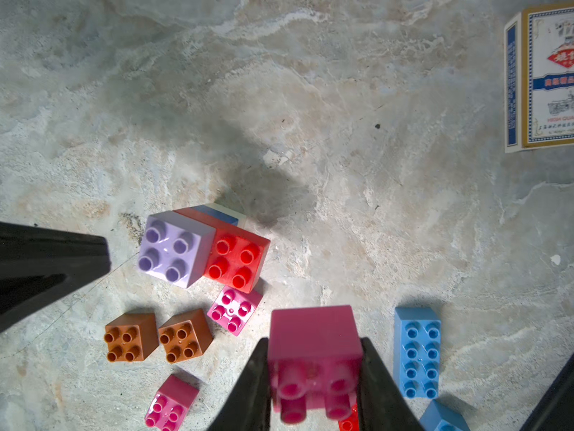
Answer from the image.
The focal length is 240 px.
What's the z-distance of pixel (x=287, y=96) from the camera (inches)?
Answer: 7.6 in.
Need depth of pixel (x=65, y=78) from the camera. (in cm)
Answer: 21.9 cm.
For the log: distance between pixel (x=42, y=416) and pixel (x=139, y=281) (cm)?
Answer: 17.8 cm.
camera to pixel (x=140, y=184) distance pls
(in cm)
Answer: 22.3 cm.
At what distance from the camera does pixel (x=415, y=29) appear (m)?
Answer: 0.173 m.
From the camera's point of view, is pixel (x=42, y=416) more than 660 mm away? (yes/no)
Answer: No.
